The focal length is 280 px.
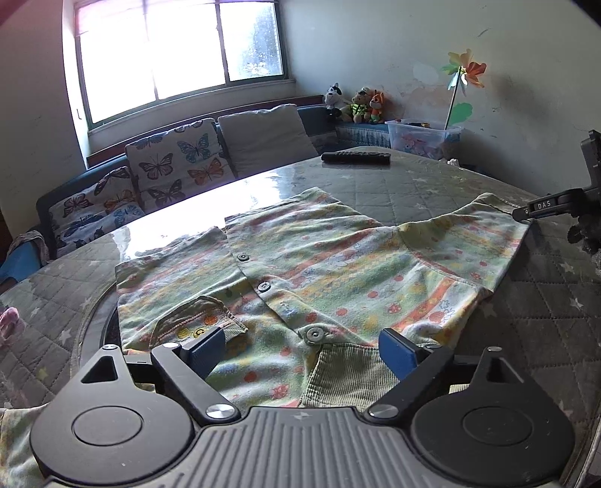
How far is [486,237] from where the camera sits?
11.69 inches

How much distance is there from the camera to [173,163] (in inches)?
58.04

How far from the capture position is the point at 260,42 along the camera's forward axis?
7.205ft

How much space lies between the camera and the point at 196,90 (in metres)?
2.10

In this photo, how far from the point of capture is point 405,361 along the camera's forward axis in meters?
0.11

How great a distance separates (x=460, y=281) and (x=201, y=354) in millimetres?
219

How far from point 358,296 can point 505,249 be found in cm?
20.1

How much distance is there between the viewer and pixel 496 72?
972 millimetres

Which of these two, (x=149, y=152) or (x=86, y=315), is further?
(x=149, y=152)

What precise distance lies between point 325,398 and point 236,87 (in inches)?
109.66

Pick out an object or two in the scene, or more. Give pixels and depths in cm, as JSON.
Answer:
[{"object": "black remote", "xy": [356, 157], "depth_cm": 60.0}, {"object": "small green patterned button shirt", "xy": [338, 270], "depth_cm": 27.6}, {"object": "quilted table", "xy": [432, 188], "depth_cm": 44.5}]

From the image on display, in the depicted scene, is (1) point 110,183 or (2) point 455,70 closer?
(2) point 455,70

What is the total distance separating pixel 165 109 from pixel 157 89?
27.7 cm

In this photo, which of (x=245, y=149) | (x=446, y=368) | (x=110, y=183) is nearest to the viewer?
(x=446, y=368)

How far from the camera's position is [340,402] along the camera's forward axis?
6.22 inches

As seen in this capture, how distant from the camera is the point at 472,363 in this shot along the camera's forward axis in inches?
3.16

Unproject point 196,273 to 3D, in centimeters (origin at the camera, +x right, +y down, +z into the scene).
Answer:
(-12.6, 1.0, 31.1)

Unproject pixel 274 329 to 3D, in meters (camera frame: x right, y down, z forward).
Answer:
(-0.023, 0.052, 0.215)
